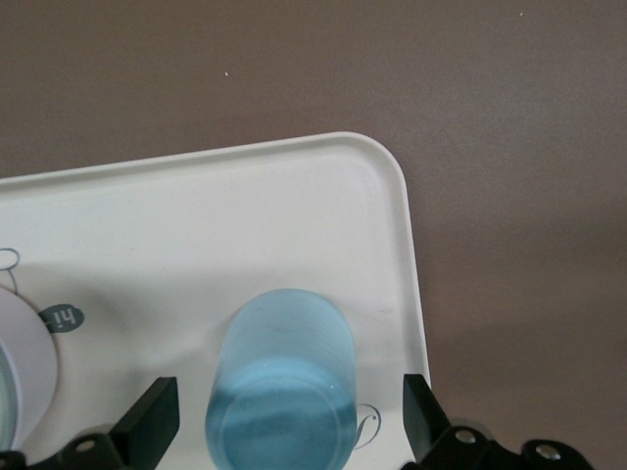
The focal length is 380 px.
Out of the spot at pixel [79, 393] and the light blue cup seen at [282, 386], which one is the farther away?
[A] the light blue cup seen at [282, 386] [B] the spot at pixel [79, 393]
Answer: B
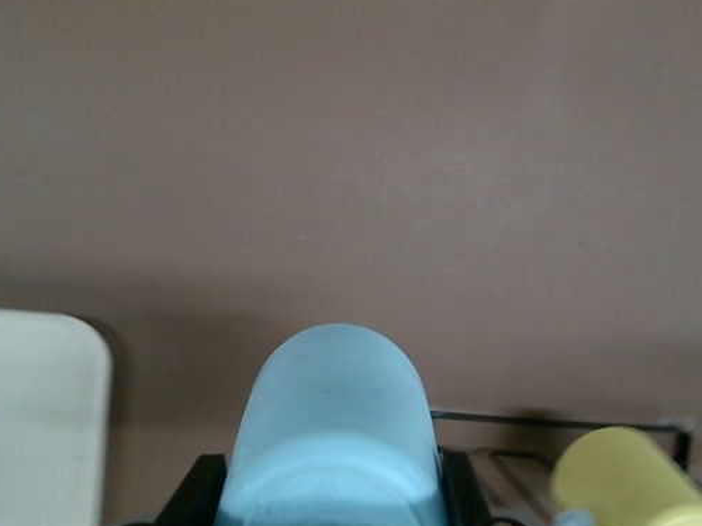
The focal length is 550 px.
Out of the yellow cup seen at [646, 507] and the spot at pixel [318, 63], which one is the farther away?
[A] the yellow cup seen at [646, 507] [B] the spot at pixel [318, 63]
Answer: B
